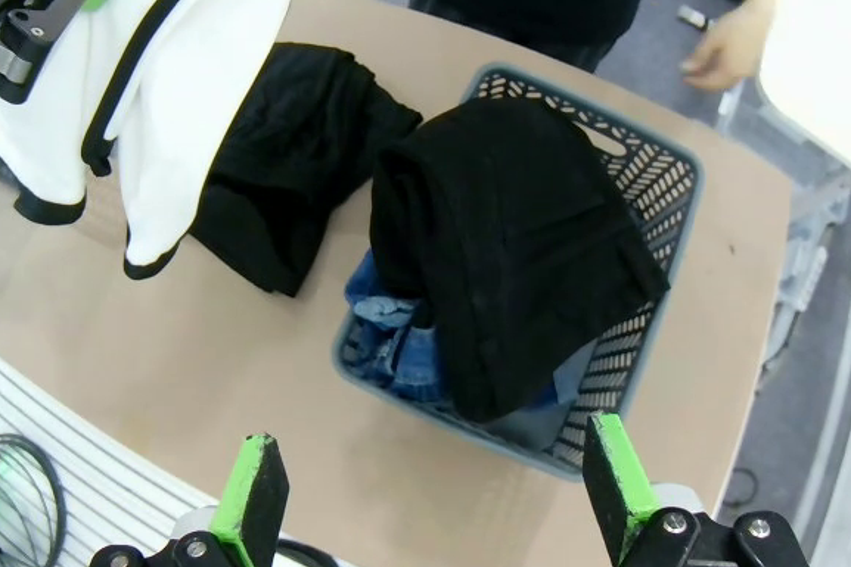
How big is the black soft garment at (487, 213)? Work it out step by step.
Actual size: about 20.0 cm
Edge pixels: (432, 120), (570, 355)
Apparent size = sqrt((570 - 432)^2 + (355 - 120)^2) = 273 px
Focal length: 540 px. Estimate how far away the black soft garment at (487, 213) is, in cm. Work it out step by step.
Distance from the camera = focal length * actual size / apparent size = 540 * 20.0 / 273 = 39.6 cm
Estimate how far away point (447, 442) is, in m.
0.50
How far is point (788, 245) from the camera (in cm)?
150.1
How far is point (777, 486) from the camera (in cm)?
139.0
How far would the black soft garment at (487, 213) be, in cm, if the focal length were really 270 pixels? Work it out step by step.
Distance from the camera = focal length * actual size / apparent size = 270 * 20.0 / 273 = 19.8 cm
